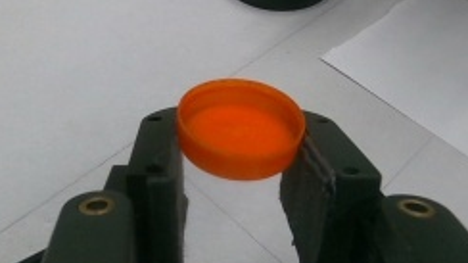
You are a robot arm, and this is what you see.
### Measure the width of the shallow round orange plastic cap from the image. Report lengths in cm. A rough figure will do. Leave out the unit.
3

### Camera distance of the shallow round orange plastic cap in cm? A rough figure will do. Leave out the unit.
11

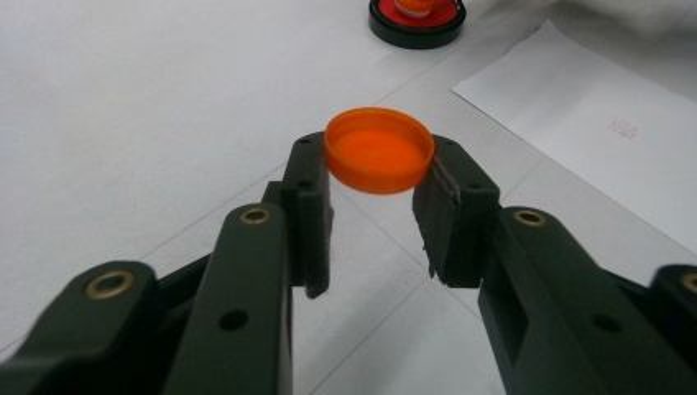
### Camera distance of the paper sheet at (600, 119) in cm? A rough figure will do. Leave out the unit.
21

